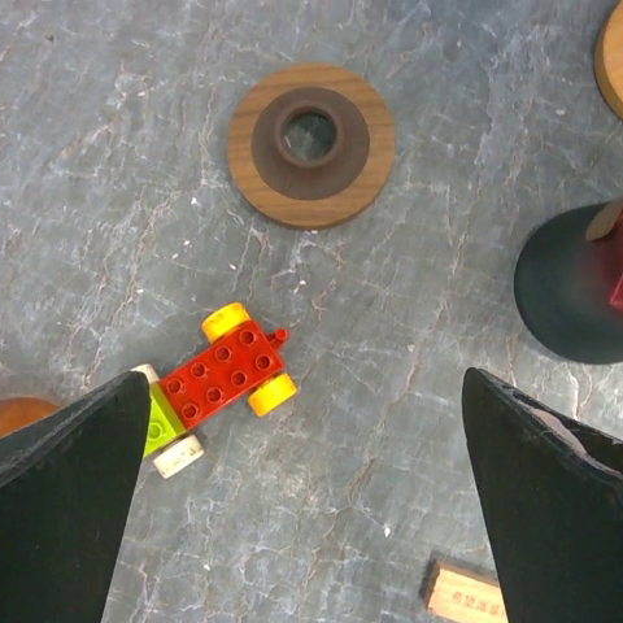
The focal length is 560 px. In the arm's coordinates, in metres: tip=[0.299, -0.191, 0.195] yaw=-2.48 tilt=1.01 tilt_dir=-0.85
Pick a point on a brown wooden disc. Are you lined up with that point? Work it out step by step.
Brown wooden disc: at (310, 194)
Spot straight below the gripper: (334, 383)
Gap right in the picture ≈ -0.011 m
Gap up in the picture ≈ 0.109 m
Picture right, in the arm's axes = (cos(yaw), sin(yaw)) = (cos(-2.48), sin(-2.48)) = (-0.789, -0.614)
Picture up, in the arm's axes = (-sin(yaw), cos(yaw)) = (0.614, -0.789)
Move = gap right · picture right + gap up · picture up = -0.011 · (-0.789, -0.614) + 0.109 · (0.614, -0.789) = (0.076, -0.079) m
New position = tip + move = (0.299, -0.191) + (0.076, -0.079) = (0.375, -0.270) m
Distance to move = √(0.076² + (-0.079)²) = 0.110 m
Lined up (within 0.02 m)? 0.110 ≥ 0.02, so no
